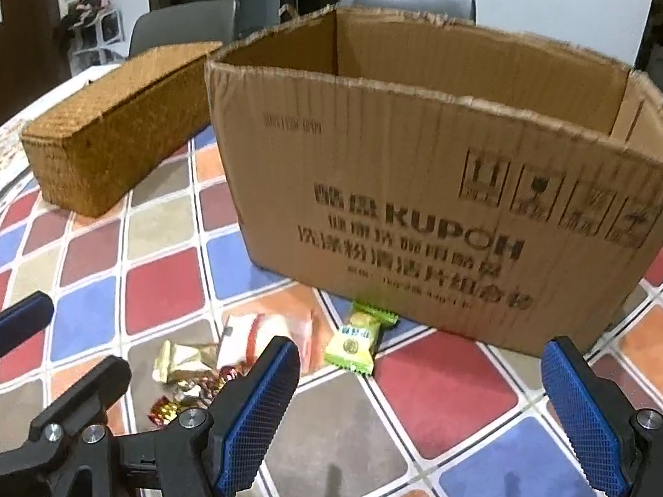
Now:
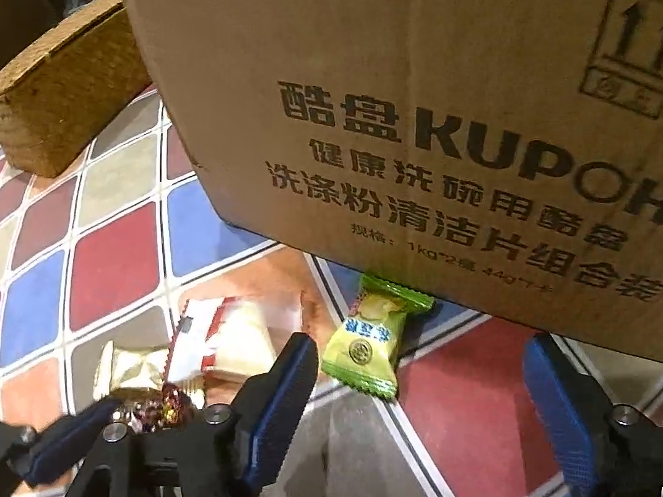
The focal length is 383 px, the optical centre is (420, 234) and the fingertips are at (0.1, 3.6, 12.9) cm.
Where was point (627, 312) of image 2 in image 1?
[517, 319]
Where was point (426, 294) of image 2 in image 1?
[392, 313]
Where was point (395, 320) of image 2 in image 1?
[373, 327]
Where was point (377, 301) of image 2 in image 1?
[361, 315]
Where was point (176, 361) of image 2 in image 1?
[223, 354]
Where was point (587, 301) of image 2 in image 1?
[491, 312]
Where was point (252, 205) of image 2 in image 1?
[282, 255]
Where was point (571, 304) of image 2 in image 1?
[482, 315]
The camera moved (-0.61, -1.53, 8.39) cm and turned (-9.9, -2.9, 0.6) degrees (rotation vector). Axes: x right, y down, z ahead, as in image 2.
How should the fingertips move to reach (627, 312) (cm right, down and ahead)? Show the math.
In image 1: (517, 319)
Lens distortion: too large to triangulate
Estimated depth ≈ 11.1 cm
Right of the camera ≈ 6.8 cm
Down from the camera ≈ 2.6 cm
Offset = (right, down, depth) - fingertips = (6.8, 2.6, 11.1) - (0.1, 3.6, 12.9) = (6.7, -1.0, -1.8) cm
Between the fingers? no
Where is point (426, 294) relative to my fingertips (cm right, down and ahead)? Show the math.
In image 1: (392, 313)
Lens distortion: small
Without the rotation = (392, 313) rotated by (9.9, 2.9, -0.6) degrees = (412, 246)
Shift in y = 246 - 294 = -48 px
Pixels from centre = 246 - 234 = 12 px
Depth = (focal length * move down - pixels from centre * move ahead) / shift = (383 * (-1.53) - 12 * 8.39) / (-48) = (-585.99 - 100.68) / (-48) = -686.67 / (-48) = 14.3 cm
Right of the camera = (x - centre x) * depth / focal length = (426 - 420) * 14.3 / 383 = 0.2 cm
Down from the camera = (y - centre y) * depth / focal length = (294 - 234) * 14.3 / 383 = 2.2 cm
Offset = (right, down, depth) - fingertips = (0.2, 2.2, 14.3) - (0.1, 3.6, 12.9) = (0.1, -1.4, 1.4) cm
Between the fingers? no
